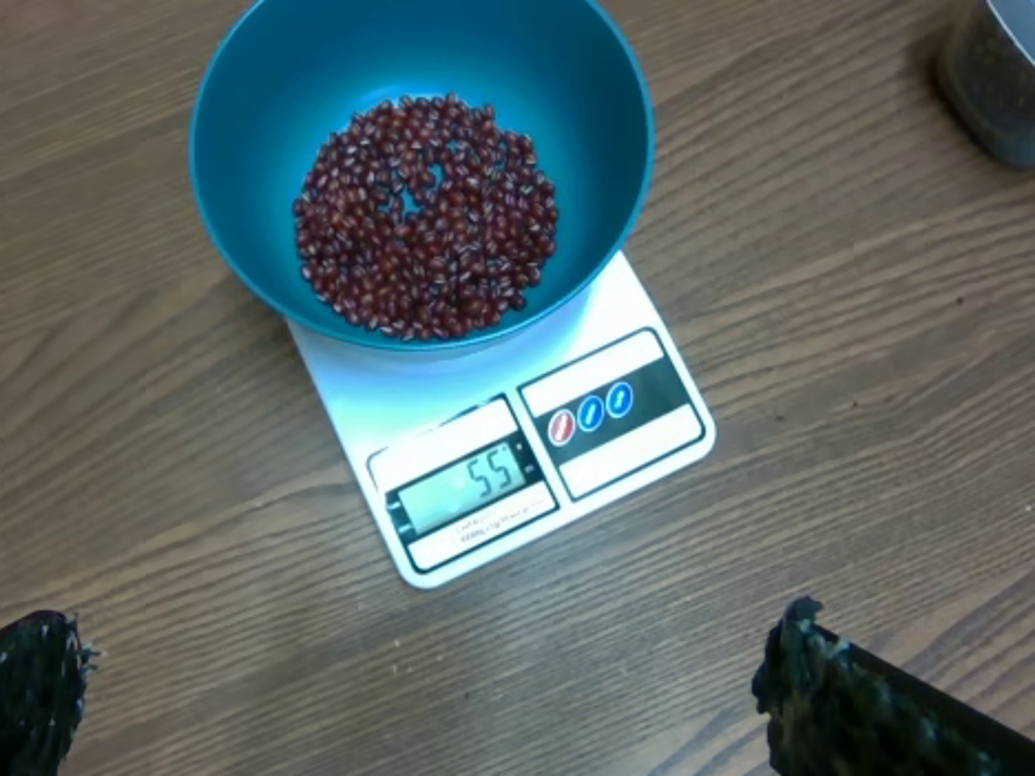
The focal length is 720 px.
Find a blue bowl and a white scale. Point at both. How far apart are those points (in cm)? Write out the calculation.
Blue bowl: pixel (319, 56), depth ≈ 30.6 cm
White scale: pixel (505, 434), depth ≈ 31.4 cm
Gap in the image plane ≈ 18.1 cm
Depth gap = 31.4 − 30.6 = 0.8 cm
Total distance = √(gap in the image plane² + depth gap²) = √(18.1² + 0.8²) = 18.1 cm
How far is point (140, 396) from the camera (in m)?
0.344
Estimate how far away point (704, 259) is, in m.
0.351
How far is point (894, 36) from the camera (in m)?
0.379
